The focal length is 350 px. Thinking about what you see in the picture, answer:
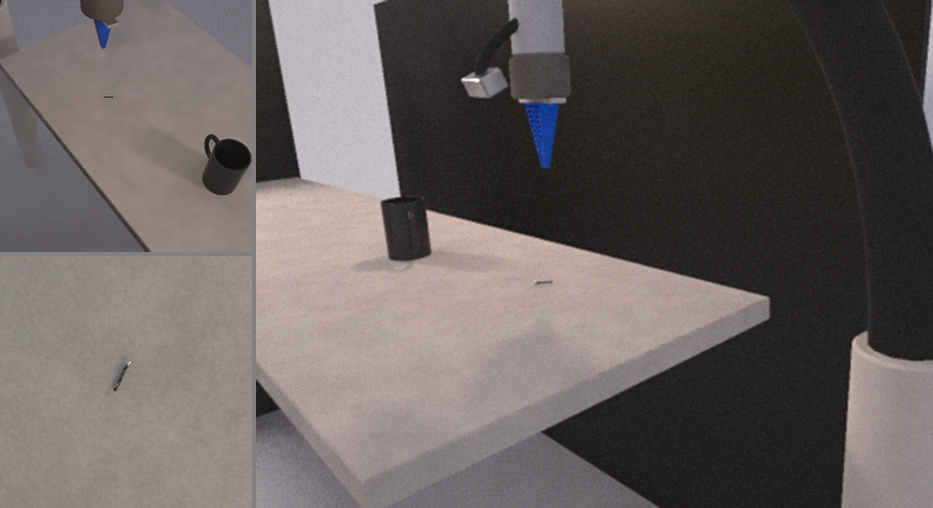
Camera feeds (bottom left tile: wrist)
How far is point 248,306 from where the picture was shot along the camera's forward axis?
259mm

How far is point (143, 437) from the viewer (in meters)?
0.28

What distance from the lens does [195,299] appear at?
255mm

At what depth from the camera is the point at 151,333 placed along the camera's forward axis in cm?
25.7

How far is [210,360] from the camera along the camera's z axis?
0.27 m

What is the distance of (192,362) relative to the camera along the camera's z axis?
0.27 metres
